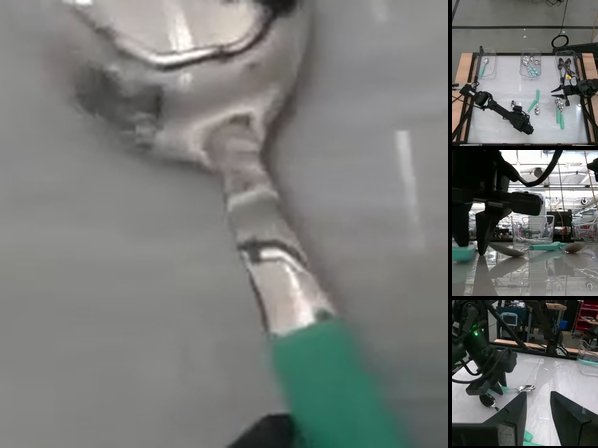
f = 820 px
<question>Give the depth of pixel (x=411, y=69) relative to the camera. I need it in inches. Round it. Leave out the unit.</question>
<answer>4</answer>
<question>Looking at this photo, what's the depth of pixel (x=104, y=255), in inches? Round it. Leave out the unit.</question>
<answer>4</answer>
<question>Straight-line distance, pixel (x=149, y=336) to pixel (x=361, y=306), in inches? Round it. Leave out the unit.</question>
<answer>1</answer>
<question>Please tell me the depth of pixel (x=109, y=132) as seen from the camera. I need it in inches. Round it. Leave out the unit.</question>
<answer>4</answer>
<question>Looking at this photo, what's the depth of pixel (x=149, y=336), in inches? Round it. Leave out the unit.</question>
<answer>4</answer>
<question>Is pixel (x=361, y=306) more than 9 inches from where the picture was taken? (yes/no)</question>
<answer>No.</answer>
